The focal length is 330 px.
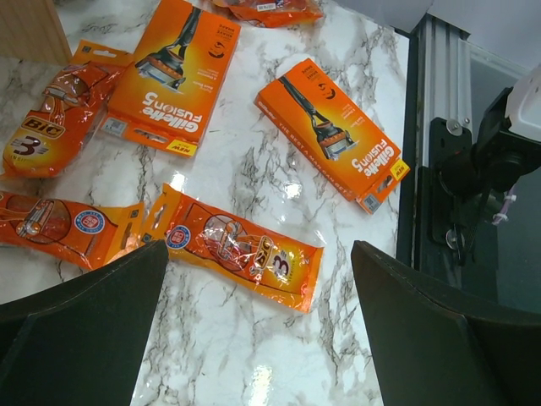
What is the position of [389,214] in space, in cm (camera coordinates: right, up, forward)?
(15.1, -0.9, 42.8)

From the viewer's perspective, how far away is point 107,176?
13.33 inches

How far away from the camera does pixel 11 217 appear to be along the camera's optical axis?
0.272 m

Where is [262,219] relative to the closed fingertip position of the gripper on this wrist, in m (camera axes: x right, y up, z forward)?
(-0.005, 0.005, 0.225)

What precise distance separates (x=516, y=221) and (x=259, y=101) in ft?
1.372

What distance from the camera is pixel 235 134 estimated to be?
1.303 feet

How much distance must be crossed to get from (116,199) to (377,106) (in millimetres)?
370

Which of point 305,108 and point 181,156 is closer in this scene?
point 181,156

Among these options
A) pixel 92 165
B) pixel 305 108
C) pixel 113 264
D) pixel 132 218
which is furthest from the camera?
pixel 305 108

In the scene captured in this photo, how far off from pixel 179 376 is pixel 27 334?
27.4cm

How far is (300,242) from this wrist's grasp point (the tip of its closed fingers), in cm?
21.4

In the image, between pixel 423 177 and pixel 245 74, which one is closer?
pixel 245 74

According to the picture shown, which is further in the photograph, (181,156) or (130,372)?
(181,156)

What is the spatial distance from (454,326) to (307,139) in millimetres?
346

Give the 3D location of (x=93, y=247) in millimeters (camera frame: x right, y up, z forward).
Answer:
(-158, -36, 290)

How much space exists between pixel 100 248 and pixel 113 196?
6.4cm

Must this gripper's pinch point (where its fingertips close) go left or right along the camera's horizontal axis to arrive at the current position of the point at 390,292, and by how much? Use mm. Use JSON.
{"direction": "right", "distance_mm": 43}

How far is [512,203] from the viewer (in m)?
0.499

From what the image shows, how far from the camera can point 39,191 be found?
31.6 cm

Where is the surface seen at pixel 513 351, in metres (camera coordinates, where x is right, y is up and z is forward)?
(0.038, -0.023, 0.051)

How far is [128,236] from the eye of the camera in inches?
12.02

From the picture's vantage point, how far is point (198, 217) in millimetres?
333

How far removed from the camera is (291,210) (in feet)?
1.274

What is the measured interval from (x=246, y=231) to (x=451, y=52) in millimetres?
502

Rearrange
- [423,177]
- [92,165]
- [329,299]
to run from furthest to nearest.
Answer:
[423,177] → [329,299] → [92,165]

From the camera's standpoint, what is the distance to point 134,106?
0.346 m

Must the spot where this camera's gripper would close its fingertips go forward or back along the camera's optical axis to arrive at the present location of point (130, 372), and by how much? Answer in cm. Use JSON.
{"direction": "back", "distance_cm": 3.6}
